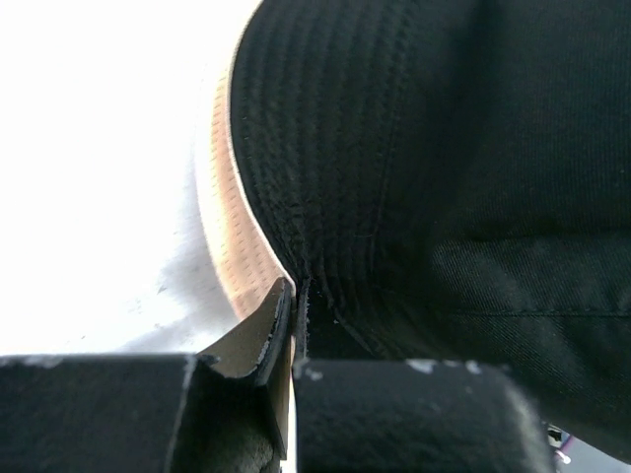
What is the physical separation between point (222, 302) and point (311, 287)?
0.131 meters

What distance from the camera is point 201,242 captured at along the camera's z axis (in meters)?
0.242

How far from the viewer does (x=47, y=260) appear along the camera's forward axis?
19.2 centimetres

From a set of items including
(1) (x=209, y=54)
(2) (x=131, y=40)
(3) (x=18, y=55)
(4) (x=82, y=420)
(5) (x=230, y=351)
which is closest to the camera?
(4) (x=82, y=420)

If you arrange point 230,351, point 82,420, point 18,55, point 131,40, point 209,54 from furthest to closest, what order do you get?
point 209,54
point 131,40
point 18,55
point 230,351
point 82,420

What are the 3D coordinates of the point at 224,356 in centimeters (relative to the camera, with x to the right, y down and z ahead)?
(-1.7, 2.3, 7.6)

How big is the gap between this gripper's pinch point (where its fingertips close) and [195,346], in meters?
0.114

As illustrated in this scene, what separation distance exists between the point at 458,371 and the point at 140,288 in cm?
21.5

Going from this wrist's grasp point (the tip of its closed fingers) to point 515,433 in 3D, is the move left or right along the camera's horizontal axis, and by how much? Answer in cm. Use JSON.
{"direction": "right", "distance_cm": 2.0}

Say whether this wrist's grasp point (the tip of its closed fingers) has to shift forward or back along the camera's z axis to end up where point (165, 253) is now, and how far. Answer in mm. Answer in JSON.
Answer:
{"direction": "forward", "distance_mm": 78}

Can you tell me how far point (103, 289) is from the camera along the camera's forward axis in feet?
0.675

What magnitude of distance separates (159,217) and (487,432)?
0.743ft

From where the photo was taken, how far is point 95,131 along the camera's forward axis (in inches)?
8.37

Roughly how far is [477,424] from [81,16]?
0.274m

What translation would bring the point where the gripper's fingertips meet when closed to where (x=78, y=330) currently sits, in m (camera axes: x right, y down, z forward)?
(-0.115, 0.029, 0.047)

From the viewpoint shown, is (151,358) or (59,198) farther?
(59,198)

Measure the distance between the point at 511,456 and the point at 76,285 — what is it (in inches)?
8.62

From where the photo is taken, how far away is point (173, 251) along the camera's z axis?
230mm

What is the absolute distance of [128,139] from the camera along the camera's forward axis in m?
0.223

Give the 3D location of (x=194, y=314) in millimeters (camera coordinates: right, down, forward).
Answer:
(-72, 45, 234)

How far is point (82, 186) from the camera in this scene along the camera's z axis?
0.675 feet

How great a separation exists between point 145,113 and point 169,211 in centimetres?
6.0

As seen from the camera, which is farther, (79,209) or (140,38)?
(140,38)

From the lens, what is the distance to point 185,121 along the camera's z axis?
0.245m

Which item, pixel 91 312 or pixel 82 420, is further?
pixel 91 312

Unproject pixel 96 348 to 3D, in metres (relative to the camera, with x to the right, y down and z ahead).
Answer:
(-0.113, 0.056, 0.200)

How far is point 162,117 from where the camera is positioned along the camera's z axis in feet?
0.776
